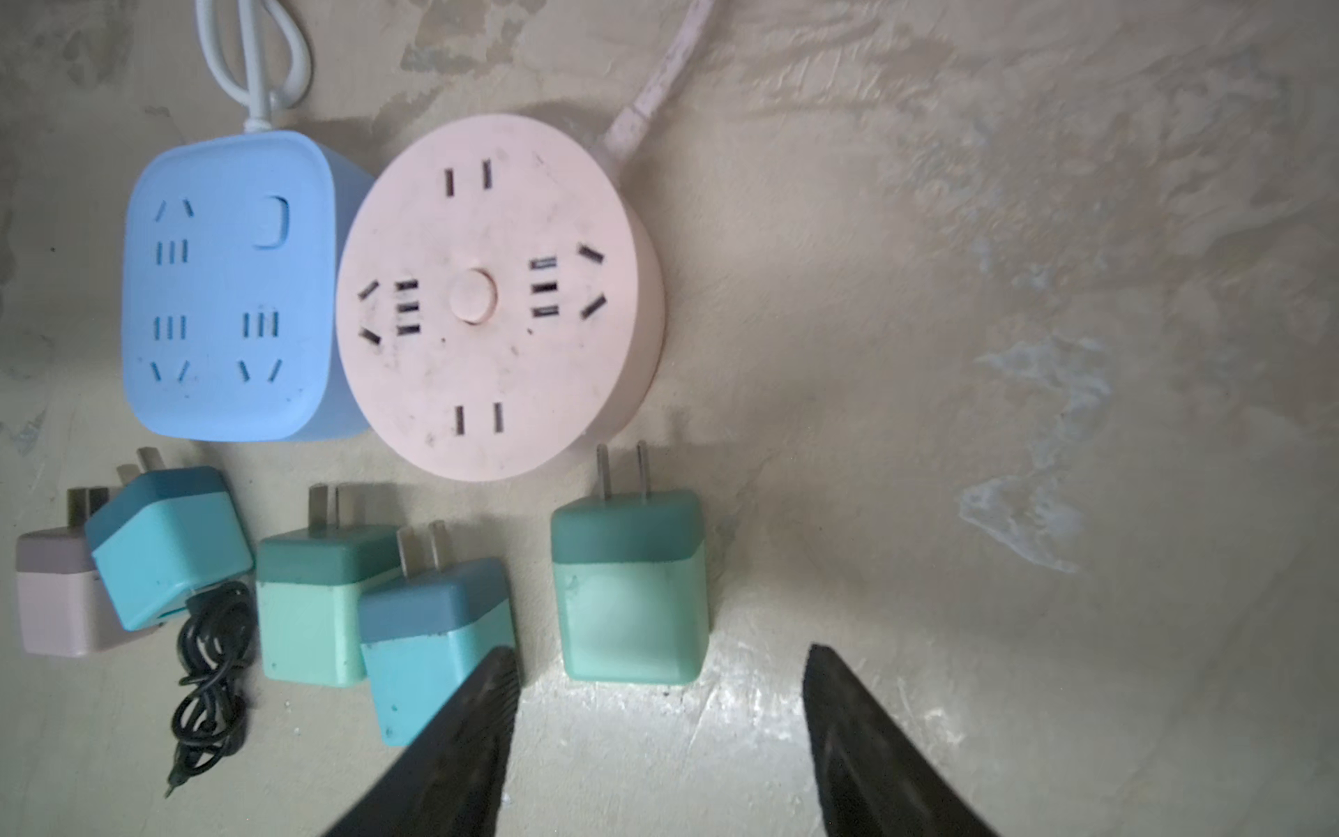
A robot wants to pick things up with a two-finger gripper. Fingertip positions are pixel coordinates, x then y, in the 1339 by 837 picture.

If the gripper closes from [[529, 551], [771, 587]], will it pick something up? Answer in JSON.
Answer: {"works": true}

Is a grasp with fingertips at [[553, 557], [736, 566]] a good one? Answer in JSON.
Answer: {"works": true}

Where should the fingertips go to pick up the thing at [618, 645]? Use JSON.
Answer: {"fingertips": [[549, 575], [746, 573]]}

